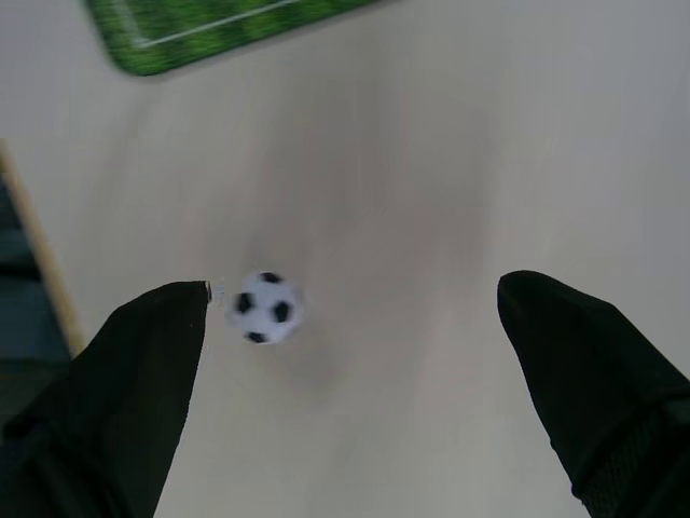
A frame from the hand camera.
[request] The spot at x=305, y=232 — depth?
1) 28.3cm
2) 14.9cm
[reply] 2) 14.9cm
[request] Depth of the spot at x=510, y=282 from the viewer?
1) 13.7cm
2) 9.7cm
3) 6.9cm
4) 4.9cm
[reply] 2) 9.7cm
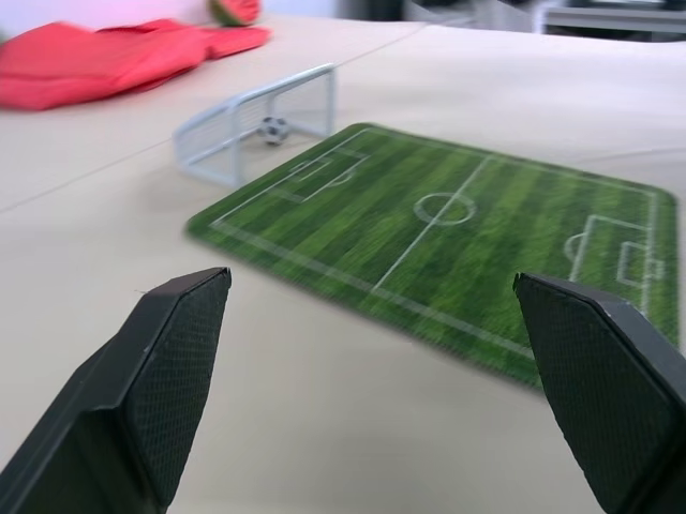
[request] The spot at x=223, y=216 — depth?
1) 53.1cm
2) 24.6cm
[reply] 2) 24.6cm
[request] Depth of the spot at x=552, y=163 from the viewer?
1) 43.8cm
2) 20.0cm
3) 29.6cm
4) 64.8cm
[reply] 3) 29.6cm
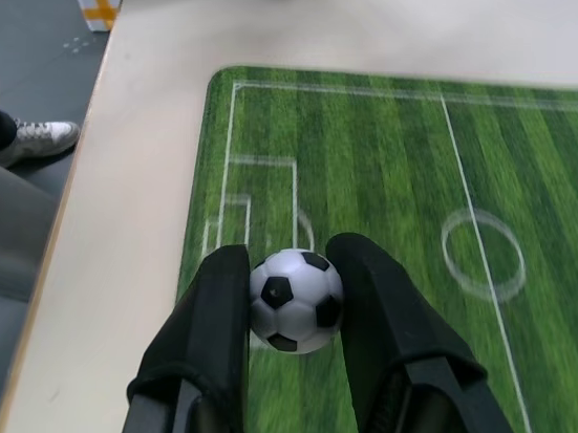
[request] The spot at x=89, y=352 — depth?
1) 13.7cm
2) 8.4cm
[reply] 1) 13.7cm
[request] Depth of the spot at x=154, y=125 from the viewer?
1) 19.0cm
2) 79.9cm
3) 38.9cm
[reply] 1) 19.0cm
